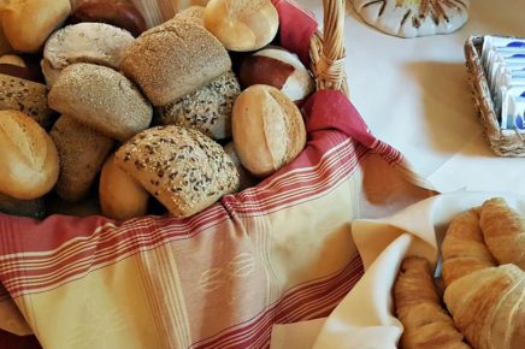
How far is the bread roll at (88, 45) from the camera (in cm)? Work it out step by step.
Endpoints: (43, 47), (131, 43)
Physical size ≈ 9.2 cm
Size in pixels = sqrt((131 - 43)^2 + (47 - 43)^2) = 88 px
Focal length ≈ 570 px
Distance from the camera = focal length * physical size / size in pixels = 570 * 9.2 / 88 = 59.6 cm
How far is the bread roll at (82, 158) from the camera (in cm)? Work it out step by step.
Endpoints: (98, 131), (61, 198)
Physical size ≈ 7.4 cm
Size in pixels = sqrt((98 - 61)^2 + (198 - 131)^2) = 77 px
Distance from the camera = focal length * physical size / size in pixels = 570 * 7.4 / 77 = 54.8 cm
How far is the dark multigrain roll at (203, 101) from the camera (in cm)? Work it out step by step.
Endpoints: (160, 122), (238, 81)
Physical size ≈ 8.9 cm
Size in pixels = sqrt((238 - 160)^2 + (122 - 81)^2) = 88 px
Distance from the camera = focal length * physical size / size in pixels = 570 * 8.9 / 88 = 57.6 cm
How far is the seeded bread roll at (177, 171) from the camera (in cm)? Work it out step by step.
Endpoints: (142, 131), (217, 200)
Physical size ≈ 9.1 cm
Size in pixels = sqrt((217 - 142)^2 + (200 - 131)^2) = 102 px
Distance from the camera = focal length * physical size / size in pixels = 570 * 9.1 / 102 = 50.9 cm
